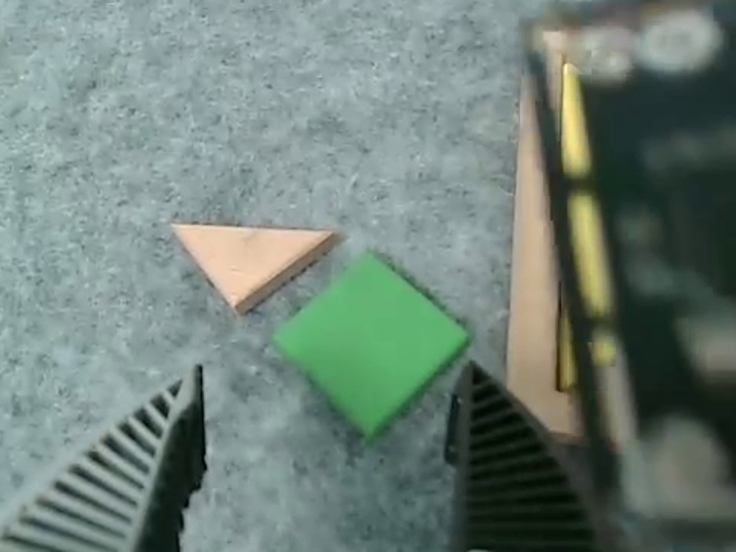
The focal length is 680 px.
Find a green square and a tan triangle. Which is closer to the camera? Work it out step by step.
Green square: pixel (370, 341), depth ~ 16.5 cm
Tan triangle: pixel (250, 253), depth ~ 18.7 cm
Comparison: 16.5 < 18.7
Closer to the camera: green square
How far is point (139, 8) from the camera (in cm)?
24.6
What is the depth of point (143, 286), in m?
0.197
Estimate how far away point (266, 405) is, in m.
0.176
